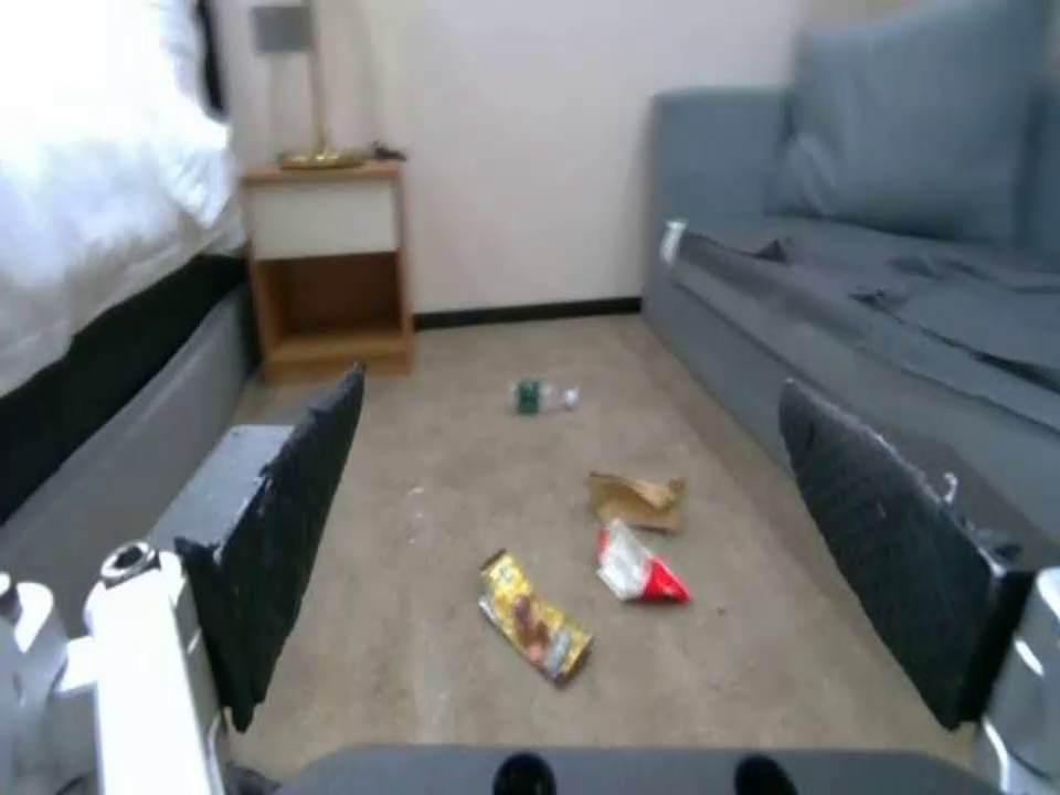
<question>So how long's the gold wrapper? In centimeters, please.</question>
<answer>Around 20.5 centimetres long.</answer>
